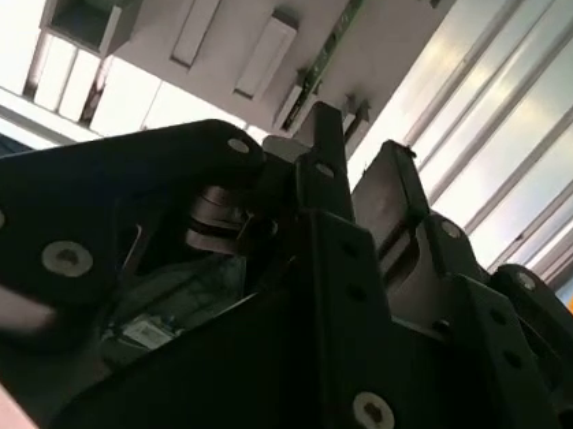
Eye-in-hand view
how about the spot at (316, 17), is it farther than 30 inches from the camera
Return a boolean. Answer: false
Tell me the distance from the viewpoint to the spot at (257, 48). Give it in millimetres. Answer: 318 millimetres, roughly.
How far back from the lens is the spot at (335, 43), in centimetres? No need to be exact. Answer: 32 centimetres, roughly.
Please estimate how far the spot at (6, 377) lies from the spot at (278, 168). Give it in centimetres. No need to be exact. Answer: roughly 7 centimetres
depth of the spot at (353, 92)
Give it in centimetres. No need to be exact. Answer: Roughly 34 centimetres.
